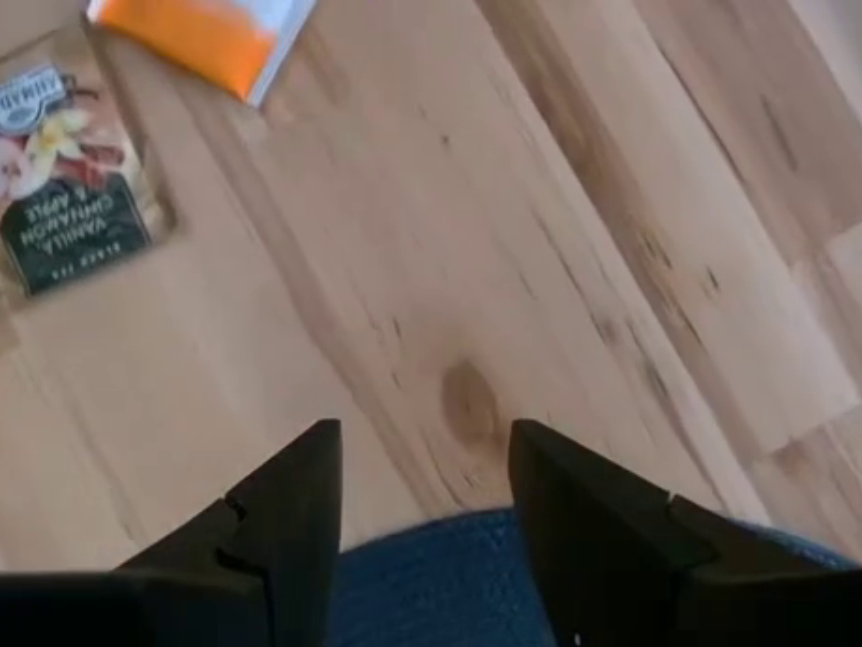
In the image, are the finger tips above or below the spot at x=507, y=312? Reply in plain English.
The finger tips appear below the spot at x=507, y=312 in the image.
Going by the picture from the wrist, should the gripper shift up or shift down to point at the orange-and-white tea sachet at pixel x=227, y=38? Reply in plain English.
In the camera picture, the jaws need to travel toward the orange-and-white tea sachet at pixel x=227, y=38 by going up.
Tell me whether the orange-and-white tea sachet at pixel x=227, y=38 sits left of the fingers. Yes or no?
Yes.
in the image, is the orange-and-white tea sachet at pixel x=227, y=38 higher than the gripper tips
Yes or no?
Yes.
